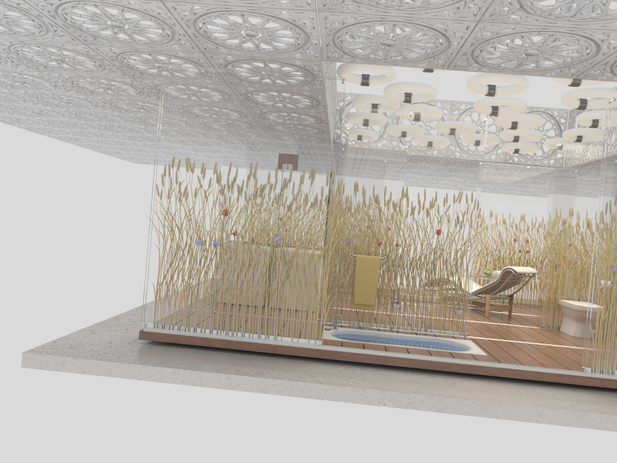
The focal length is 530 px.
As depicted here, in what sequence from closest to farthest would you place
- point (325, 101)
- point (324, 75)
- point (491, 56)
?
point (491, 56) < point (325, 101) < point (324, 75)

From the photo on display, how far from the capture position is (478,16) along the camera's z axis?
3.90 meters

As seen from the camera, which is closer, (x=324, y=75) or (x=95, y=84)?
(x=324, y=75)

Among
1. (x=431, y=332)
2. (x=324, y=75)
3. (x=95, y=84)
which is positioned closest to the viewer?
(x=324, y=75)

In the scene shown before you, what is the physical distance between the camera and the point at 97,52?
5672 millimetres

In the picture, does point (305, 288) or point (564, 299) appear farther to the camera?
point (564, 299)

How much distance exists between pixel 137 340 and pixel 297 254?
188 cm

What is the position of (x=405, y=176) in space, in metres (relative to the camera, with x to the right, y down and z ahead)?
(1.15, -0.65, 6.36)

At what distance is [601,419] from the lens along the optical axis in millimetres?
4382

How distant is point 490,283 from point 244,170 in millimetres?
4717

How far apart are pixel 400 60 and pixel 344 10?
1.22 m

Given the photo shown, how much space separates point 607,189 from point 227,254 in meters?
3.66

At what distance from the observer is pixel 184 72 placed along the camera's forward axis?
17.2 feet

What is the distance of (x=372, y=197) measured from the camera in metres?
6.39

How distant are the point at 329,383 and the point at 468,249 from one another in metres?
2.68

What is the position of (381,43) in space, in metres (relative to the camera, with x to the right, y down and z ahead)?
(0.72, -1.85, 5.24)

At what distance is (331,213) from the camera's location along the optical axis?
5172mm

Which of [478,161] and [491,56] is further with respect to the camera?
[478,161]

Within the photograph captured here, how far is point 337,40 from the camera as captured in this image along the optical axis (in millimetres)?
4674

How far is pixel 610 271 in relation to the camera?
502 cm

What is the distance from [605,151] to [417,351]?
2.63 m

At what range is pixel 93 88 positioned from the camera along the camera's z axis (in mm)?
7491

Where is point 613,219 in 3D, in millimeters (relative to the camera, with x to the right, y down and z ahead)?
(2863, -116, 5012)
